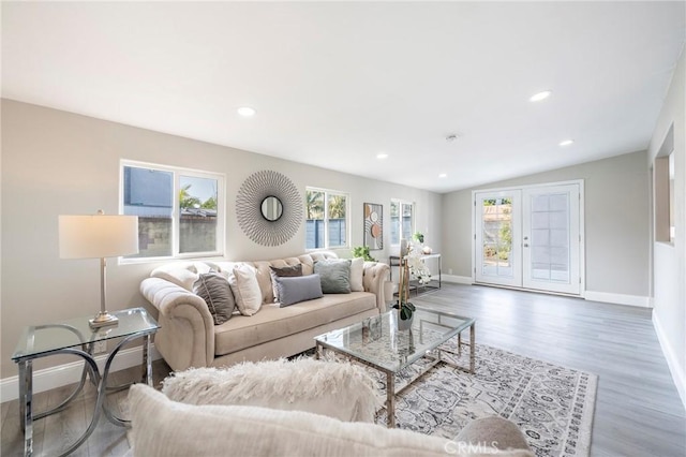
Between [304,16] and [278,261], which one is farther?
[278,261]

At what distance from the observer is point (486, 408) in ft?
6.35

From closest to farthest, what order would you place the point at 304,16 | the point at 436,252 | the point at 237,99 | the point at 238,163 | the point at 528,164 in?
the point at 304,16 < the point at 237,99 < the point at 238,163 < the point at 528,164 < the point at 436,252

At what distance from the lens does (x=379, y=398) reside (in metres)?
0.87

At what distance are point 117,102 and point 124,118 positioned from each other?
0.29 meters

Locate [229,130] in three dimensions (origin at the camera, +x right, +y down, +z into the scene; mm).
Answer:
(-1085, -941, 2768)

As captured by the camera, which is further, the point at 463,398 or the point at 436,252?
the point at 436,252

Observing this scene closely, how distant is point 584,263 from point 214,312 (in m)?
6.01

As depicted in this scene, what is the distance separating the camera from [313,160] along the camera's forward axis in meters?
3.88

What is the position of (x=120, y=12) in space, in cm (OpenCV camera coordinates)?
(-107, -104, 138)

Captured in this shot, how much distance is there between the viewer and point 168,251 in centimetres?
287

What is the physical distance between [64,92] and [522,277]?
6.97 meters

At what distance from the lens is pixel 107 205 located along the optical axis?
2.42 meters

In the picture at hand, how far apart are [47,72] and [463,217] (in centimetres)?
680

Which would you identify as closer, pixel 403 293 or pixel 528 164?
pixel 403 293

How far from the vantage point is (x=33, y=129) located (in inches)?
83.1

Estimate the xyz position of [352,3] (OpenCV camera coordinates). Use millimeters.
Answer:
(45, -1120, 1438)

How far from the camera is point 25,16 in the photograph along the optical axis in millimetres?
1388

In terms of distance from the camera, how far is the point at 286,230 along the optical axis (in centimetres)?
375

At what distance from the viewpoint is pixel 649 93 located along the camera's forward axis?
8.82ft

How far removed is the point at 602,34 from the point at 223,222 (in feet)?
11.3

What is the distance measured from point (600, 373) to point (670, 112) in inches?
93.0

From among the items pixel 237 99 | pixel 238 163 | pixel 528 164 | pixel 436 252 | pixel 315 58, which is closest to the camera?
pixel 315 58
